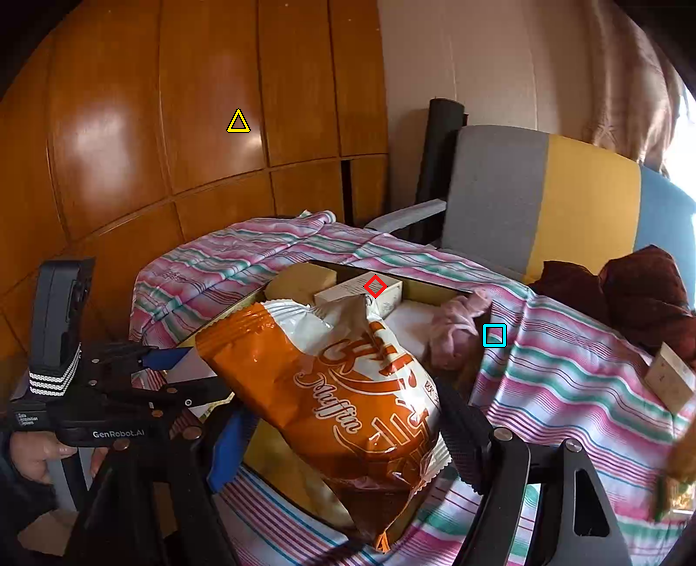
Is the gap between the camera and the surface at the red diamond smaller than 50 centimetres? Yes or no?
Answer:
Yes.
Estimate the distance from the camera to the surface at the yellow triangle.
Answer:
71.3 centimetres.
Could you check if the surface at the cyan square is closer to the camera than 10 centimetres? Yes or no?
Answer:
No.
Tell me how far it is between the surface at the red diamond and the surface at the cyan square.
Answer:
16.5 centimetres.
